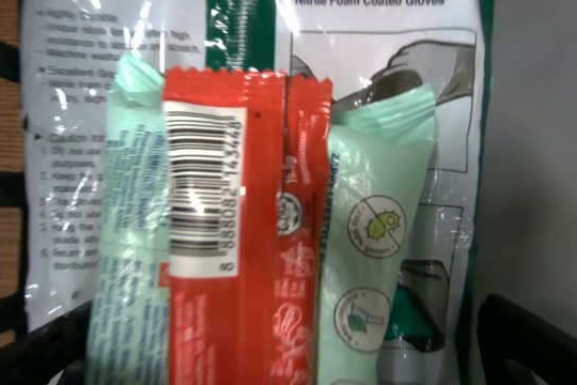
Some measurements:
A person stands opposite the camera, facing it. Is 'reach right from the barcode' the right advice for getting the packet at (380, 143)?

No

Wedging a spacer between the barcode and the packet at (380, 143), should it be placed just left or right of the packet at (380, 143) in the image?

Left

